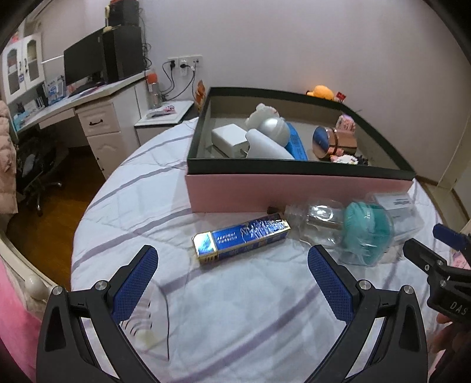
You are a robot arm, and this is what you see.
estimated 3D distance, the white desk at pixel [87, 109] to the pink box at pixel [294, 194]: 1.100 m
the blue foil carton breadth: 0.023 m
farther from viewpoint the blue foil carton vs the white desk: the white desk
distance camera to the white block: 0.213 m
